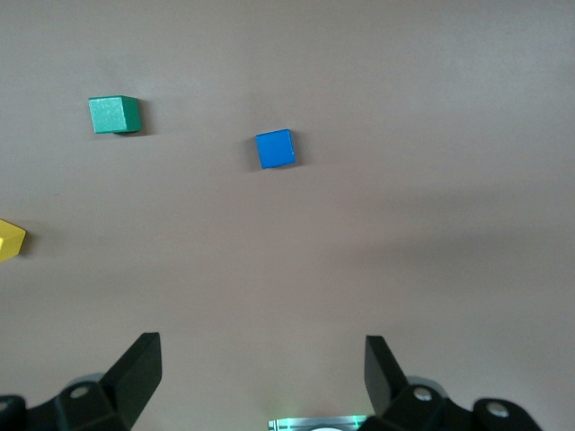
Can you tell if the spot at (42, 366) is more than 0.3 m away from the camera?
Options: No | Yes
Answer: Yes
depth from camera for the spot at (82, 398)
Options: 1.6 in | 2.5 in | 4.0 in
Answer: 4.0 in
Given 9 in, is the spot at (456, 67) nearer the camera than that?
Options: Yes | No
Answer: No
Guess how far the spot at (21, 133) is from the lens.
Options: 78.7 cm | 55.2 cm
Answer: 55.2 cm
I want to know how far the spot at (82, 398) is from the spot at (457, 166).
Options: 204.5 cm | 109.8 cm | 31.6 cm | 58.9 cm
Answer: 58.9 cm
